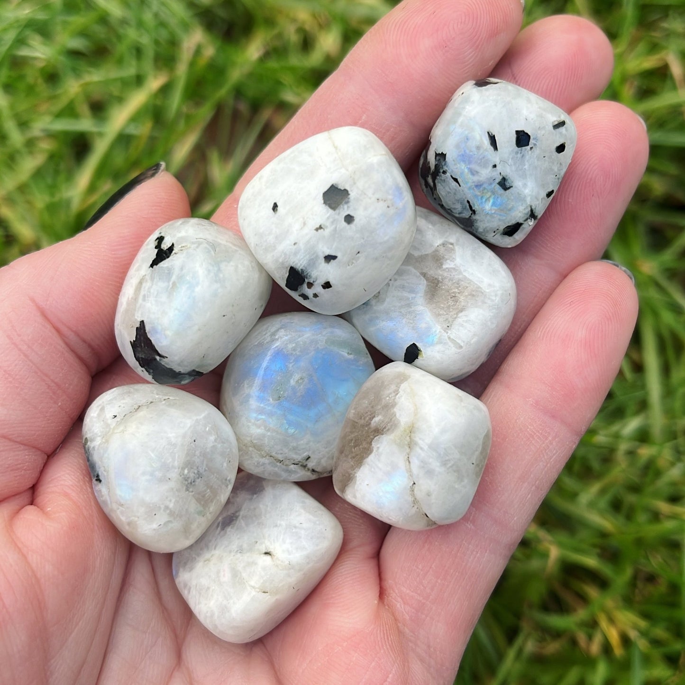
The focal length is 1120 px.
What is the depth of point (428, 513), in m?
0.16
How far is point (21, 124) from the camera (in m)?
0.21
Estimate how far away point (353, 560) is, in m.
0.17
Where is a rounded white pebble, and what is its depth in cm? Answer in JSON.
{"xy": [329, 219], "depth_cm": 15.8}
